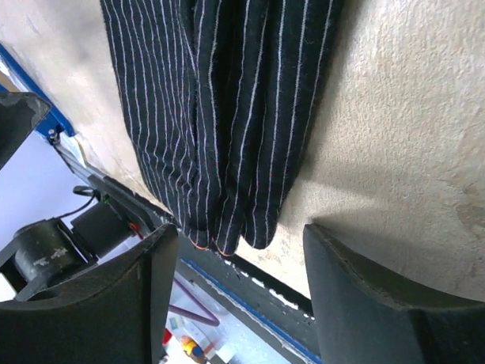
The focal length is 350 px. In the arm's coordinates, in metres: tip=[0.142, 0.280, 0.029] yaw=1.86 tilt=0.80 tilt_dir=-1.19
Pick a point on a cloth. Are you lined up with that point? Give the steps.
Cloth: at (220, 59)
Spot straight below the gripper: (240, 230)
Error right in the image ≈ -0.015 m
Error up in the image ≈ 0.073 m
Image right, in the arm's axes = (cos(yaw), sin(yaw)) = (cos(1.86), sin(1.86)) = (-0.285, 0.958)
Image up, in the arm's axes = (-sin(yaw), cos(yaw)) = (-0.958, -0.285)
Move = error right × image right + error up × image up = -0.015 × (-0.285, 0.958) + 0.073 × (-0.958, -0.285) = (-0.066, -0.035) m
New position = tip + move = (0.142, 0.280) + (-0.066, -0.035) = (0.076, 0.245) m
Length of the move = √((-0.066)² + (-0.035)²) = 0.075 m
Lined up (within 0.02 m)? 0.075 ≥ 0.02, so no
